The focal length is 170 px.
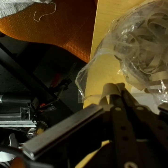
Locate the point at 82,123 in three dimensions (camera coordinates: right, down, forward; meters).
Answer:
(-0.001, 0.024, 0.104)

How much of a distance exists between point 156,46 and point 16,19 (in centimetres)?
34.0

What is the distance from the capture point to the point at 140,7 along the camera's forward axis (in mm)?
264

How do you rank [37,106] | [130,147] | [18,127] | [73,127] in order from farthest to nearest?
[18,127]
[37,106]
[73,127]
[130,147]

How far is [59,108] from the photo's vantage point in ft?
2.083

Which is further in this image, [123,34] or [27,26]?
[27,26]

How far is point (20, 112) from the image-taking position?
0.650m

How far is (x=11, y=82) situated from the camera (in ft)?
1.898

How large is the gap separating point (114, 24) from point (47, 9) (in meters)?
0.236

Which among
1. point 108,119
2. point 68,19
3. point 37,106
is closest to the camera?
point 108,119

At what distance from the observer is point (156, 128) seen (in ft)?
0.301

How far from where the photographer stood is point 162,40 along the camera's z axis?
0.240 m

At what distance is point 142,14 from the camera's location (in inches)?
9.58

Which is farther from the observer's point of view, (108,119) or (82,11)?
(82,11)

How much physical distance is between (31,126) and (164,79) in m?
0.545

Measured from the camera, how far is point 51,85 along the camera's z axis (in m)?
0.695

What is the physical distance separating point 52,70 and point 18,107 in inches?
8.56

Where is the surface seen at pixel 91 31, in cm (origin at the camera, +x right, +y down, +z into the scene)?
(2.8, -19.1, 62.0)

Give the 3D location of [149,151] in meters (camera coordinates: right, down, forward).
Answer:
(0.033, 0.034, 0.085)

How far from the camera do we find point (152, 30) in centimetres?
24.0

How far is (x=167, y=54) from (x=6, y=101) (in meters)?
0.540

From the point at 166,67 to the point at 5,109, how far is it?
0.620 metres

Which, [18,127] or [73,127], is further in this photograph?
[18,127]
